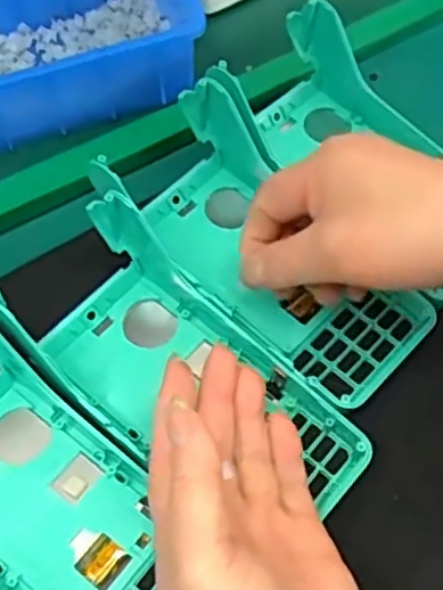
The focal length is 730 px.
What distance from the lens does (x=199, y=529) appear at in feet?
0.76

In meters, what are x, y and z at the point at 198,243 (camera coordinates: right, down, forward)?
(-0.012, -0.027, 0.386)

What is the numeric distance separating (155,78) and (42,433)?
20.2 centimetres

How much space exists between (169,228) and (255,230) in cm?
6.9

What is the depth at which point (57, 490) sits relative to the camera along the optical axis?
319mm

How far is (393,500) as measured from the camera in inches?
12.69

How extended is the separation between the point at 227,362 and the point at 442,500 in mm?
118

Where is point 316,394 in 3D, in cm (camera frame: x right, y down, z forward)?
(4.3, 4.5, 32.9)

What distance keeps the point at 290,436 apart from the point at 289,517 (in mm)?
38

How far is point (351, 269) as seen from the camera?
0.29 m

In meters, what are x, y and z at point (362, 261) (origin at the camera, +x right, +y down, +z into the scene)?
(0.056, -0.013, 0.290)

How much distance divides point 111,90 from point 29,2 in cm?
9.2

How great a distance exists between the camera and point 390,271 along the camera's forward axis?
0.29 meters

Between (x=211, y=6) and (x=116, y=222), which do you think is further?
(x=211, y=6)

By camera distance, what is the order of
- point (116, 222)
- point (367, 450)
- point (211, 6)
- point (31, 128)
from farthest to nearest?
point (211, 6) > point (31, 128) > point (116, 222) > point (367, 450)

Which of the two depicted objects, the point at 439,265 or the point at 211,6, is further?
the point at 211,6

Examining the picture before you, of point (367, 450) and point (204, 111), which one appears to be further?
point (204, 111)

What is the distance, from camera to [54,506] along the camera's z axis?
1.037 feet

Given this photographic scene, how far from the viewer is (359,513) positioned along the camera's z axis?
31.8cm

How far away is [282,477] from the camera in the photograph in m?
0.30

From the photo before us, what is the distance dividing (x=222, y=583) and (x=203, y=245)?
0.655ft

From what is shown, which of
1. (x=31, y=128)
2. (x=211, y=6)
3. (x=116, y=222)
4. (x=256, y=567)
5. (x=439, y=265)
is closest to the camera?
(x=256, y=567)

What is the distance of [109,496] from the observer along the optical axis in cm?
31.8
